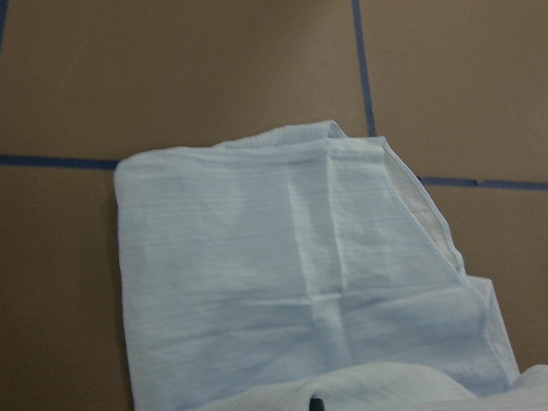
Operator: Guess how far point (x=178, y=65) is from the lens. Measure in inches. Reply in plain English.
Robot: The distance from the camera to point (x=178, y=65) is 15.9 in.
Operator: Please tell me the depth of point (x=521, y=325) as seen from the camera. Measure in inches. Reply in plain English.
Robot: Looking through the camera, point (x=521, y=325) is about 16.7 in away.
Operator: How far away does point (x=125, y=230) sit from the point where this was shot (inches)? Reply in plain English.
Robot: The z-distance from the camera to point (x=125, y=230) is 13.1 in.
